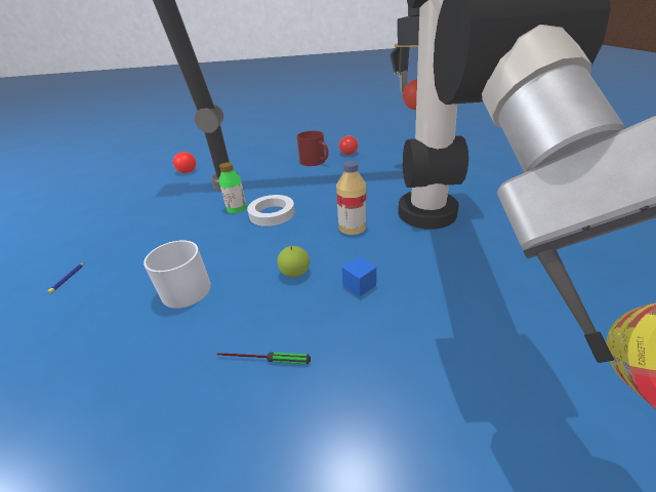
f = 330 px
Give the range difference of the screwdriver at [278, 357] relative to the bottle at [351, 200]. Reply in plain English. -214 mm.
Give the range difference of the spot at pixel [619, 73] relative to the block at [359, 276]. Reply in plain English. 1301 mm.
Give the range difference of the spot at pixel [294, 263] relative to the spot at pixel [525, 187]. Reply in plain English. 334 mm.
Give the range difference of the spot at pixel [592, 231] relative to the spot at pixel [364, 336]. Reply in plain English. -265 mm.
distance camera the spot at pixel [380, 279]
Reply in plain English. Its depth is about 616 mm.
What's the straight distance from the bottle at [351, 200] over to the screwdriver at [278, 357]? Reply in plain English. Just about 352 mm.
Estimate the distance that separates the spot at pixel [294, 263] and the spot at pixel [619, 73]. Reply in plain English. That's roughly 2328 mm.
